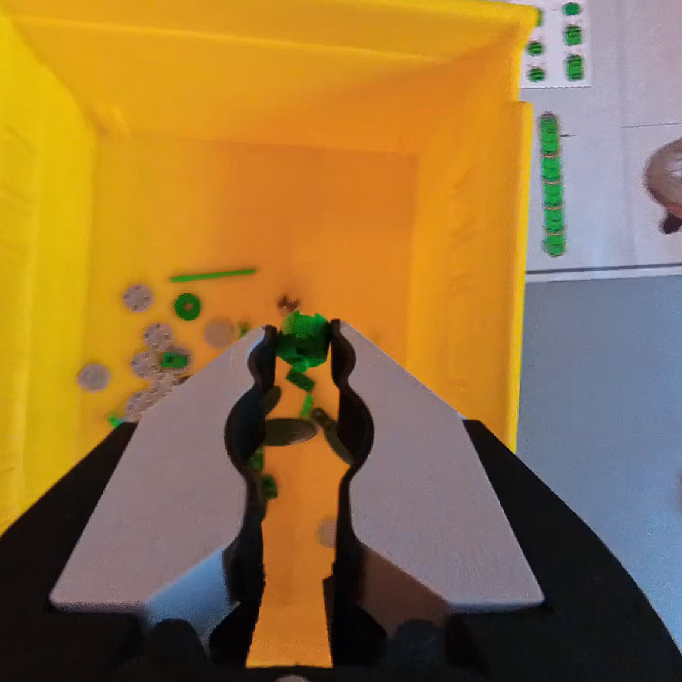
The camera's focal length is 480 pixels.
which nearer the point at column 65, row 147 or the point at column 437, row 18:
The point at column 437, row 18.
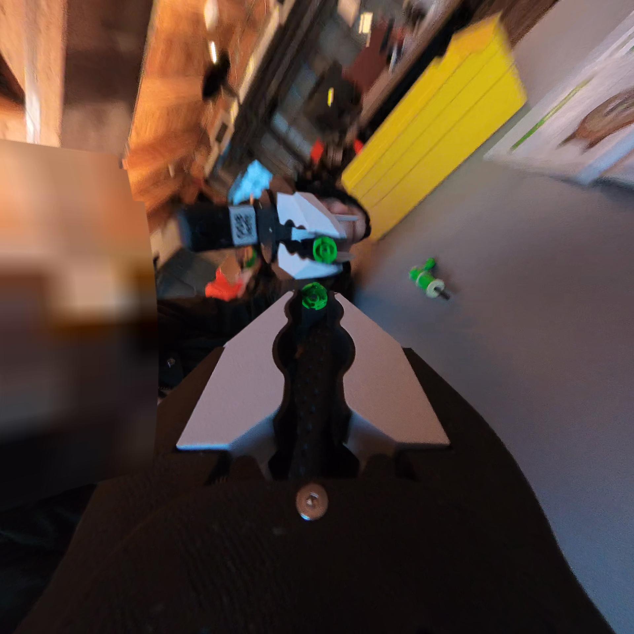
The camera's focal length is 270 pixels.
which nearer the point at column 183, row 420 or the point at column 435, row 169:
The point at column 183, row 420.
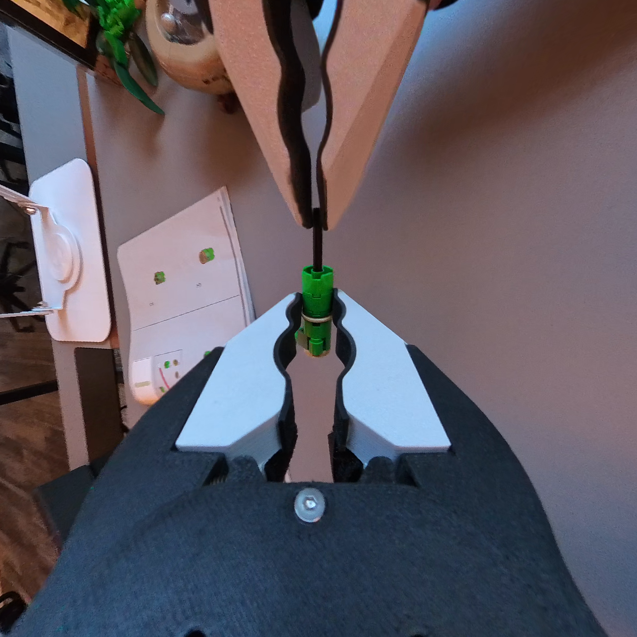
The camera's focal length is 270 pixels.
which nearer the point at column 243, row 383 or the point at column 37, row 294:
The point at column 243, row 383.
